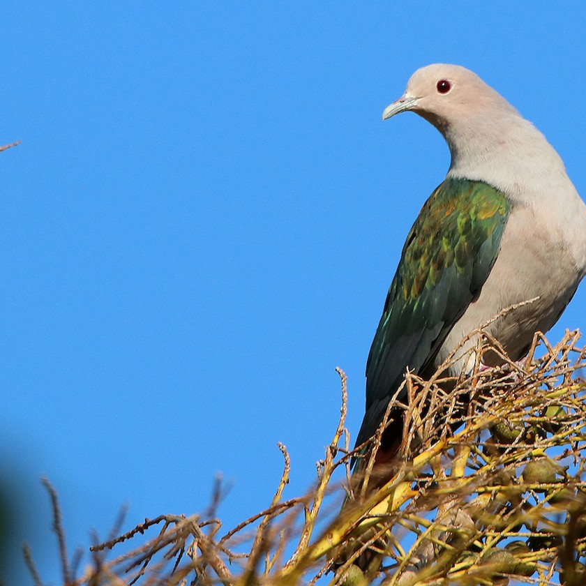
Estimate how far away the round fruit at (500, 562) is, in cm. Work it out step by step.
Endpoints: (485, 553), (513, 567)
Physical size ≈ 2.1 cm
Size in pixels = √((513 − 485)² + (567 − 553)²) = 31 px
Focal length ≈ 16350 px
Depth = focal length × physical size ÷ size in pixels = 16350 × 2.1 ÷ 31 = 1107.6 cm
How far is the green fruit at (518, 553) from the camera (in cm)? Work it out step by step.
Endpoints: (515, 541), (525, 576)
Physical size ≈ 2.4 cm
Size in pixels = √((525 − 515)² + (576 − 541)²) = 36 px
Depth = focal length × physical size ÷ size in pixels = 16350 × 2.4 ÷ 36 = 1090.0 cm
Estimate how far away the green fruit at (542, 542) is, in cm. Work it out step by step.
Endpoints: (527, 544), (562, 539)
Physical size ≈ 2.3 cm
Size in pixels = √((562 − 527)² + (544 − 539)²) = 35 px
Depth = focal length × physical size ÷ size in pixels = 16350 × 2.3 ÷ 35 = 1074.4 cm
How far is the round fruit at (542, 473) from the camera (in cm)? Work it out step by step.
Endpoints: (522, 471), (558, 471)
Physical size ≈ 2.4 cm
Size in pixels = 558 − 522 = 36 px
Depth = focal length × physical size ÷ size in pixels = 16350 × 2.4 ÷ 36 = 1090.0 cm
